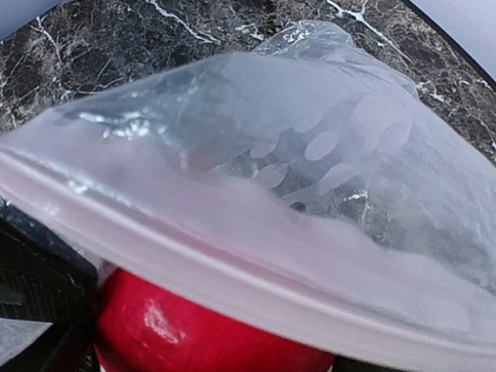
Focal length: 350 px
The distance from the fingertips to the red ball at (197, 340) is 3.4 centimetres.
